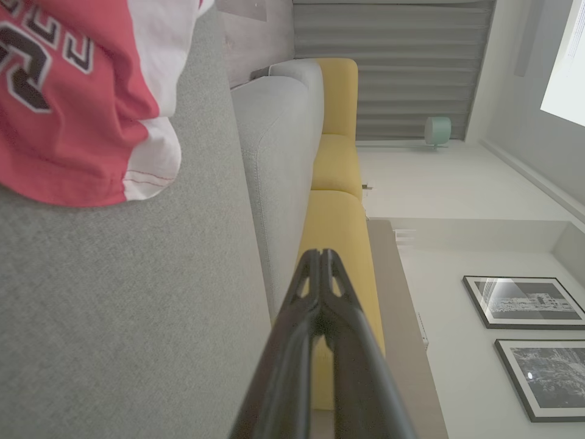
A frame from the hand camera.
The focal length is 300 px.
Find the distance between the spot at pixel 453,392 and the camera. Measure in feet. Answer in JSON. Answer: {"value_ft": 4.1}
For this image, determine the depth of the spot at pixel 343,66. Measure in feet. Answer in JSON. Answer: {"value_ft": 8.6}
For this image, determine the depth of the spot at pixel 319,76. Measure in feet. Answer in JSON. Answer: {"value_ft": 7.5}
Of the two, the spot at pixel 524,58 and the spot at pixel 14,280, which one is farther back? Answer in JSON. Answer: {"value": "spot at pixel 524,58"}
